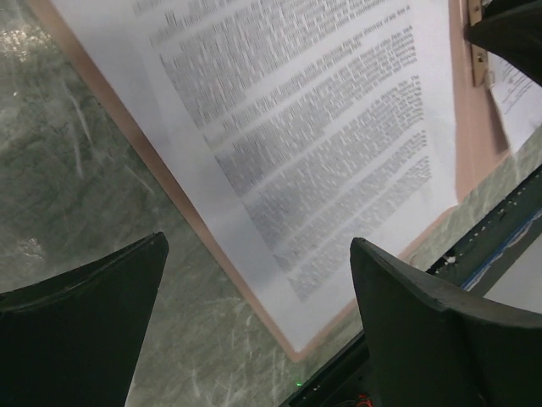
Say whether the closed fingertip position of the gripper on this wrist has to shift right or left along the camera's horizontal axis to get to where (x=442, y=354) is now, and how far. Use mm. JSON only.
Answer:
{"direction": "right", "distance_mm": 43}

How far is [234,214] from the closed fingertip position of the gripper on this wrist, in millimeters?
56

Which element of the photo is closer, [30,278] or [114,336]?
[114,336]

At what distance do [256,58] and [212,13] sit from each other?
0.101 ft

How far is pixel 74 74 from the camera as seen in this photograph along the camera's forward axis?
0.139 metres

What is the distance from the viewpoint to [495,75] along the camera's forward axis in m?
0.297

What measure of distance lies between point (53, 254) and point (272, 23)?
16.1 centimetres

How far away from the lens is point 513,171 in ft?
1.263

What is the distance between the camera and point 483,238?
396 mm

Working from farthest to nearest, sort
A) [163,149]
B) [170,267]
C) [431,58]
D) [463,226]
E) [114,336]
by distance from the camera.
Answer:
[463,226] → [431,58] → [170,267] → [163,149] → [114,336]

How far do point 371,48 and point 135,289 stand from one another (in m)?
0.201

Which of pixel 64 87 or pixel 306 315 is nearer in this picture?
pixel 64 87

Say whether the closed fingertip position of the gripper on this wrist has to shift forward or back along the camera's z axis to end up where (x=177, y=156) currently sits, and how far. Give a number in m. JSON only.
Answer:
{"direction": "forward", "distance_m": 0.023}

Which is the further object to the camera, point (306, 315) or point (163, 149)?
point (306, 315)

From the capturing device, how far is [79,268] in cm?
10.1

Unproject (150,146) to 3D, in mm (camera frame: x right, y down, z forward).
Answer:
(-59, -29, 164)

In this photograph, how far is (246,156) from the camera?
19.3 centimetres

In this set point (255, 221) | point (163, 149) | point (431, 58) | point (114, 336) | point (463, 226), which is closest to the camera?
point (114, 336)

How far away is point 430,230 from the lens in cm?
32.7

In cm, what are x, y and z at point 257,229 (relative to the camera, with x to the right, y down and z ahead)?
(-0.8, 1.5, 21.4)

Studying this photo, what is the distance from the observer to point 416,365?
83 millimetres

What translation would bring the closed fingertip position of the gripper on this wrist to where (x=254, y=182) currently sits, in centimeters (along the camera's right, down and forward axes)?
(-0.3, -3.2, 5.2)

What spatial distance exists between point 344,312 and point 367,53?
0.208 m

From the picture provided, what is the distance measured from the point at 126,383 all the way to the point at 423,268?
1.021ft

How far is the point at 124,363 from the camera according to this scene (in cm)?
11.0

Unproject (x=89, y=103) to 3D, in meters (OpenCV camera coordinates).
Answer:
(-0.080, -0.045, 0.145)

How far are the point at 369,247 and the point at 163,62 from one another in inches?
4.90
